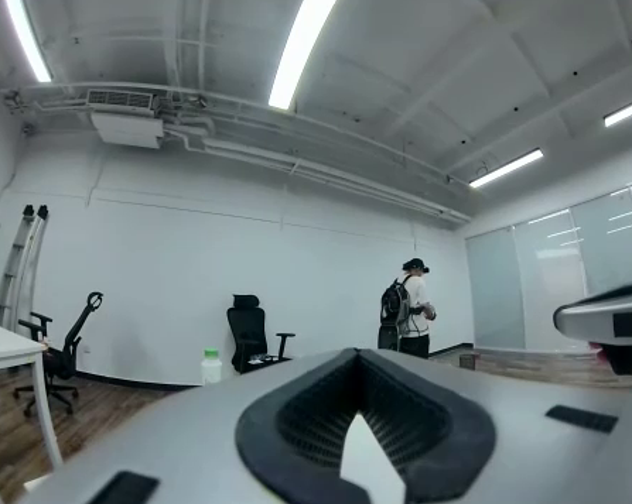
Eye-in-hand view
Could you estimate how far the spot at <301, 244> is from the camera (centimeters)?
~290.0 centimeters
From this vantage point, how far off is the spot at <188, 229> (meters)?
~2.408 meters
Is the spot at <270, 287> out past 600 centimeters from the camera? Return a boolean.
false
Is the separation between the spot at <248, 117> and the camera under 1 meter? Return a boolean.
false
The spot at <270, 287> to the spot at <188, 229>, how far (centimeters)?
~119.4 centimeters
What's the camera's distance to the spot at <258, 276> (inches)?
~102.4 inches
